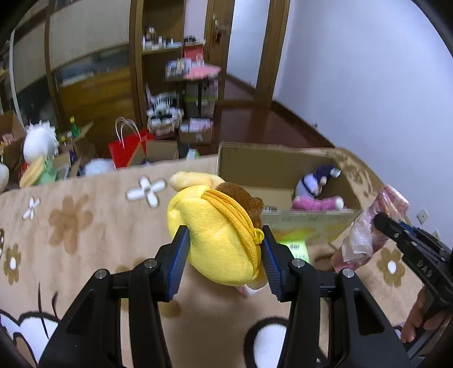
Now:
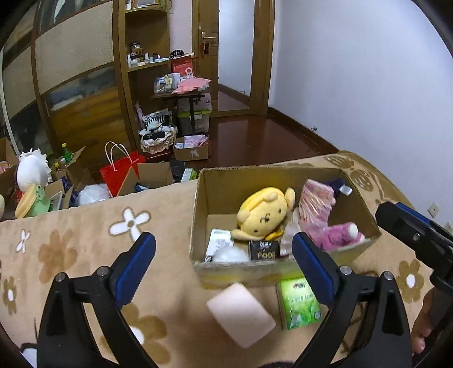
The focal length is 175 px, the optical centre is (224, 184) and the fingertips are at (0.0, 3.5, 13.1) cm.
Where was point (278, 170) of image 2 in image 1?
[282, 153]
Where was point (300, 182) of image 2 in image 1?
[298, 164]
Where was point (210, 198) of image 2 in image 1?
[223, 170]
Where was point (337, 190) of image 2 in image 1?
[328, 173]
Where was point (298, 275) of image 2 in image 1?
[293, 238]
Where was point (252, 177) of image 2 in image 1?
[260, 157]
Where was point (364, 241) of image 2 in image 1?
[348, 212]
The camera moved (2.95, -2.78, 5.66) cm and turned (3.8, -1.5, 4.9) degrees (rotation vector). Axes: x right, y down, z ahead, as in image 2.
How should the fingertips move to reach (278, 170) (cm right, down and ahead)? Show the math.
In image 1: (282, 153)
Lens distortion: too large to triangulate
Depth ≈ 25.3 cm
Right of the camera ≈ 8.1 cm
Down from the camera ≈ -2.2 cm
From the fingertips = (right, down, depth) - fingertips = (8.1, -2.2, 25.3) - (0.0, 3.5, 13.1) = (8.1, -5.7, 12.2) cm
Between the fingers? no
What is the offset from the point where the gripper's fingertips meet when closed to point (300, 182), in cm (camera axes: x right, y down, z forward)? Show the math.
In image 1: (298, 164)
Lens distortion: too large to triangulate
Depth ≈ 27.0 cm
Right of the camera ≈ 12.6 cm
Down from the camera ≈ -0.4 cm
From the fingertips = (right, down, depth) - fingertips = (12.6, -0.4, 27.0) - (0.0, 3.5, 13.1) = (12.6, -3.9, 13.9) cm
Between the fingers? no
